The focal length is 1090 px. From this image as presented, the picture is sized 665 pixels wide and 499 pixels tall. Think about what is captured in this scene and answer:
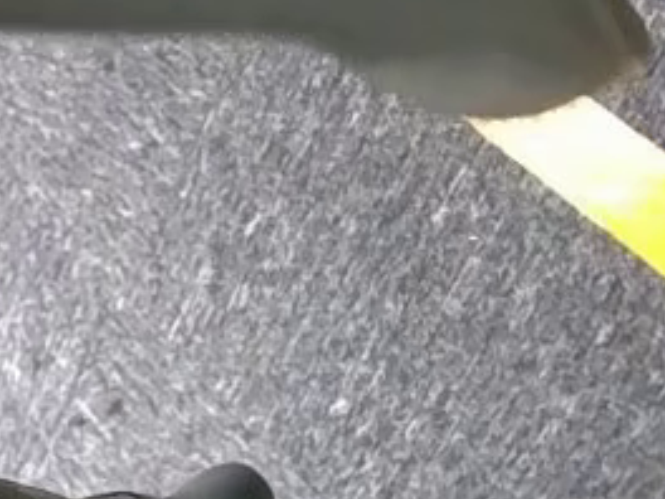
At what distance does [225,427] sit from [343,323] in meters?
0.17

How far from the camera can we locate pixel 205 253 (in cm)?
91.7

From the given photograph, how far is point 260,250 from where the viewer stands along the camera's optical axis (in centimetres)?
87.8

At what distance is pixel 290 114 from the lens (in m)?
0.84

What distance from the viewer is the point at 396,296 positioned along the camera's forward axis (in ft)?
2.62

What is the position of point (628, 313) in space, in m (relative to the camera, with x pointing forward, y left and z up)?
(0.684, -0.190, -0.041)

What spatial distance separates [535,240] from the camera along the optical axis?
0.72m

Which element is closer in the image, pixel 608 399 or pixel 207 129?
pixel 608 399

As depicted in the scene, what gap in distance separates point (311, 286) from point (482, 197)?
0.570 ft

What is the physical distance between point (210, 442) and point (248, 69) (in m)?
0.32

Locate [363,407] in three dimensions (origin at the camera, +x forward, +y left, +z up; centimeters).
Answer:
(83.1, -2.6, -12.1)

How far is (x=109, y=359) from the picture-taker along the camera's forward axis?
101.5cm

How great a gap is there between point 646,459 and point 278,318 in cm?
31.8

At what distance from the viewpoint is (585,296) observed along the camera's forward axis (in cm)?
70.2

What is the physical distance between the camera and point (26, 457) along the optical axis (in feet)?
3.68

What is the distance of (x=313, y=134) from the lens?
82.8 centimetres

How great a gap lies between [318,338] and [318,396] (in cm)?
4.7

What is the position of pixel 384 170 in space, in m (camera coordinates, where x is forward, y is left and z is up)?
(0.791, -0.039, 0.057)

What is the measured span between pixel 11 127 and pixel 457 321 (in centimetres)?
52.4
